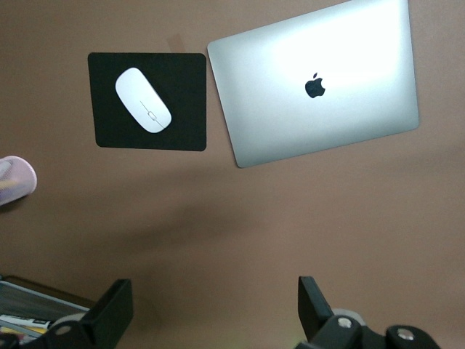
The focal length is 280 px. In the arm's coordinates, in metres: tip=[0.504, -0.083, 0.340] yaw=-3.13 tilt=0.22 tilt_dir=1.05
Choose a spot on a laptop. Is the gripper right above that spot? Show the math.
Laptop: at (318, 80)
Going straight down, the gripper lands at: (250, 159)
Offset right in the picture: about 0.109 m
Offset up in the picture: about 0.130 m
Picture right, in the arm's axes = (cos(yaw), sin(yaw)) = (cos(-3.13), sin(-3.13)) = (-1.000, -0.012)
Picture up, in the arm's axes = (-sin(yaw), cos(yaw)) = (0.012, -1.000)
Move = offset right * picture right + offset up * picture up = 0.109 * (-1.000, -0.012) + 0.130 * (0.012, -1.000) = (-0.107, -0.131) m
Target = tip + move = (0.504, -0.083) + (-0.107, -0.131) = (0.397, -0.214) m
Length of the move = sqrt((-0.107)^2 + (-0.131)^2) = 0.169 m
Lined up (within 0.02 m)? 0.169 >= 0.02, so no
